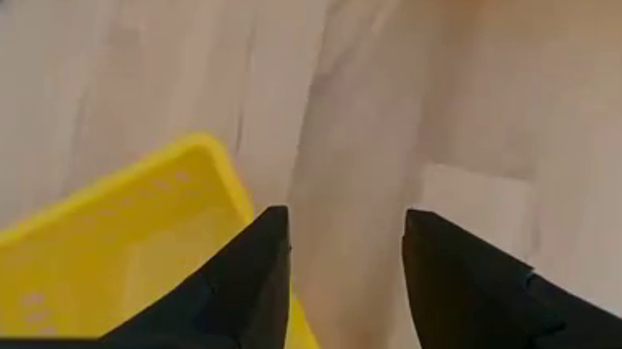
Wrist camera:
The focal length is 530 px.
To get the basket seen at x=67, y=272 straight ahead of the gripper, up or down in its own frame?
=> down
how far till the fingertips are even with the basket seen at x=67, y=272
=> around 7.8 cm
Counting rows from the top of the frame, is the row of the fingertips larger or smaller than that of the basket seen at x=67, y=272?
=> smaller
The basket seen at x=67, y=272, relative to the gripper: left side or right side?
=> left
